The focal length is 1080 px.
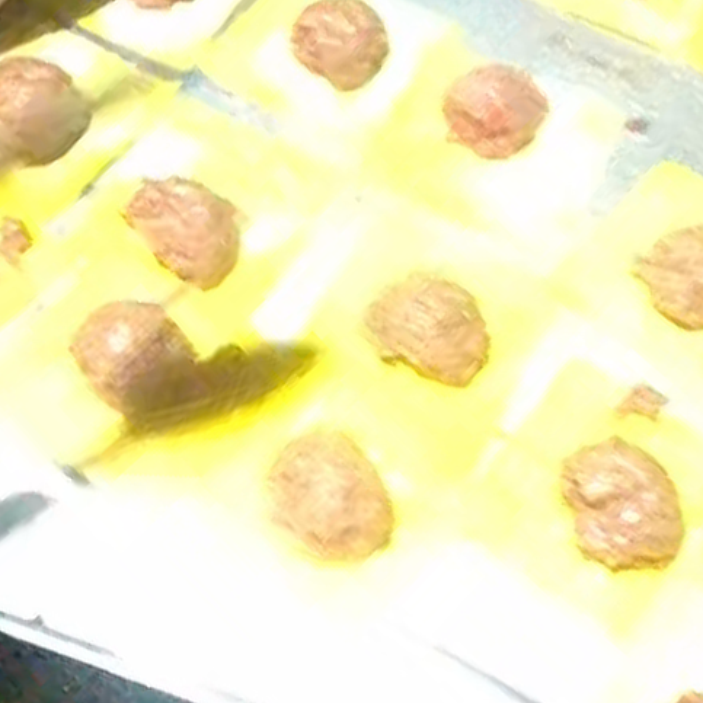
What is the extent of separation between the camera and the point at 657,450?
1.090ft

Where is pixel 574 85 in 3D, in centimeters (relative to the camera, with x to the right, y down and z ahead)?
(8.4, -10.1, 40.4)

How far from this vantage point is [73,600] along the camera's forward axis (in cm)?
32.0

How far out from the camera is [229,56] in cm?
41.4

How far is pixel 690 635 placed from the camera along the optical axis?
1.000 feet

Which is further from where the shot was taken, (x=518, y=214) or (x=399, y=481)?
(x=518, y=214)

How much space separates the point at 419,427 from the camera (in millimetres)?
337

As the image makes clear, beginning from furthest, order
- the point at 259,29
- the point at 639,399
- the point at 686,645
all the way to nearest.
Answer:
the point at 259,29 > the point at 639,399 > the point at 686,645

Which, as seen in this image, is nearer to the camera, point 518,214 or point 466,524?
point 466,524

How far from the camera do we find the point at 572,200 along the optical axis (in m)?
0.379

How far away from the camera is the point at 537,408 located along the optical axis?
342 mm

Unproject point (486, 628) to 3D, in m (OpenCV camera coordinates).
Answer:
(0.040, 0.081, 0.315)

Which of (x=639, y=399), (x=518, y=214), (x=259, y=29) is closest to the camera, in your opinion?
(x=639, y=399)

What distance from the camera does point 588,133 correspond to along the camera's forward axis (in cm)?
39.3

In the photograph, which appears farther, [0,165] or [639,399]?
[0,165]

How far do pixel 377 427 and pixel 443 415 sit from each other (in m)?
0.022

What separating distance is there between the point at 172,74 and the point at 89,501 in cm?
17.0

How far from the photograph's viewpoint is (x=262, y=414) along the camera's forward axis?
0.339 metres

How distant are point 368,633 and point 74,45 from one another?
0.250 meters

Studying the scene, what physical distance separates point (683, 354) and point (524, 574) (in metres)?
0.091

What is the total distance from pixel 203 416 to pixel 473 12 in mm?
200

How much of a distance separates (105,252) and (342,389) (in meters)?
0.097

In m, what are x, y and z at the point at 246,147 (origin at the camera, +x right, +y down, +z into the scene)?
(-0.038, -0.075, 0.395)
